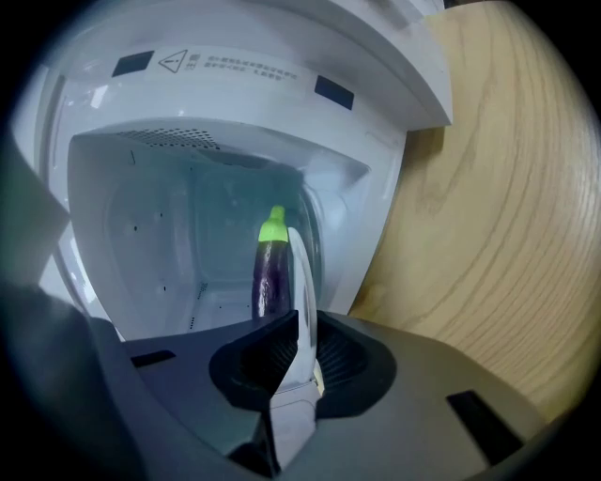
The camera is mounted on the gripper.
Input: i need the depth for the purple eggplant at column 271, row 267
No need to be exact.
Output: 13 cm.
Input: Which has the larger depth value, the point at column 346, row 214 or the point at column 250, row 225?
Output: The point at column 250, row 225.
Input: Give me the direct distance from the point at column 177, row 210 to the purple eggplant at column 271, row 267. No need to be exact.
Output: 21 cm.
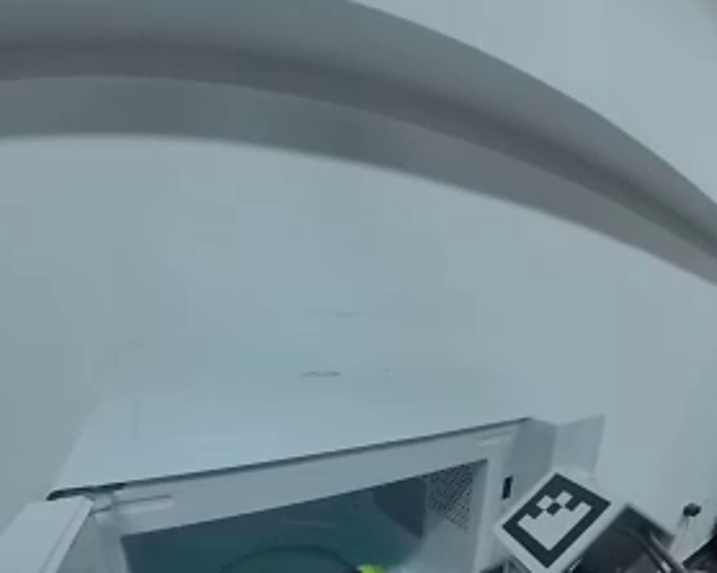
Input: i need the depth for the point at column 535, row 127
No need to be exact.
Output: 79 cm.
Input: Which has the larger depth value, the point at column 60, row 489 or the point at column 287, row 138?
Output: The point at column 287, row 138.
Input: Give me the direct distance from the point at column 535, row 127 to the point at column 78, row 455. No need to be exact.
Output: 91 cm.
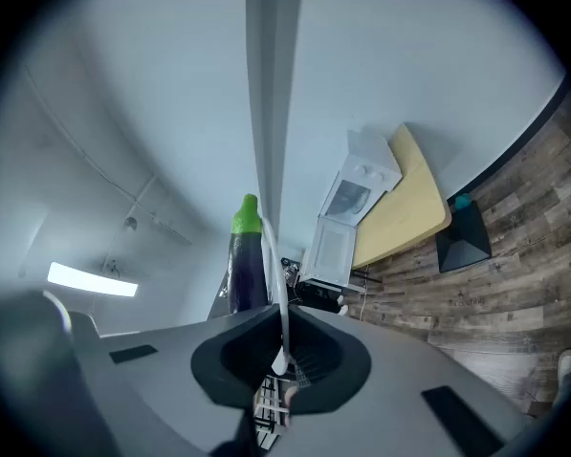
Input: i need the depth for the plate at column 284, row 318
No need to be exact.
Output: 10 cm.
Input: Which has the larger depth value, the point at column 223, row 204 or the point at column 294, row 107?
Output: The point at column 223, row 204.
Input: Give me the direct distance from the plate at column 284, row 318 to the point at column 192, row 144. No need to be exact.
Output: 132 cm.
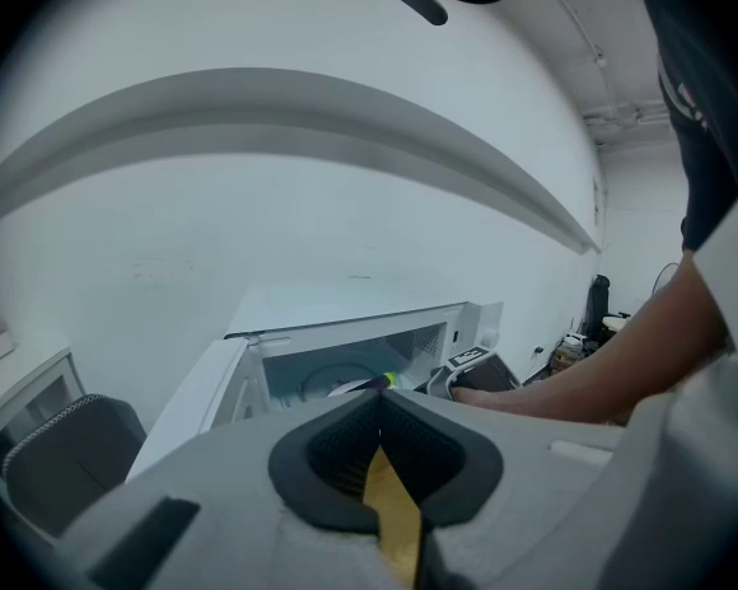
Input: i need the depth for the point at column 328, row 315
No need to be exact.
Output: 22 cm.
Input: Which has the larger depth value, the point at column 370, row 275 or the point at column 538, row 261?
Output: The point at column 538, row 261.
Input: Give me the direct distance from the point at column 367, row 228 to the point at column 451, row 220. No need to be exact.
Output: 36 cm.
